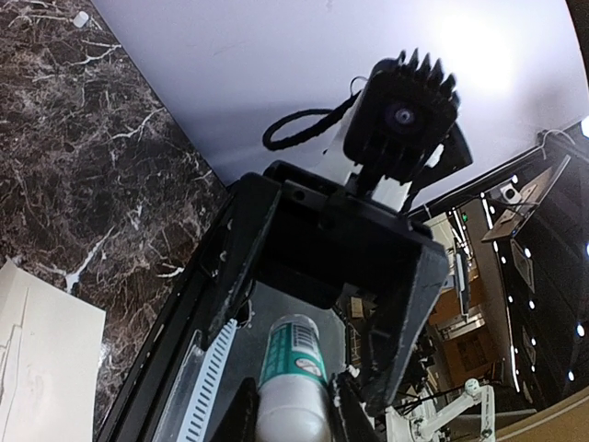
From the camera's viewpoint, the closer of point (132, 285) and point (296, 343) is point (296, 343).
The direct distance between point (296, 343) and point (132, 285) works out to 313 mm.
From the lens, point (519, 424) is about 1427 mm away.
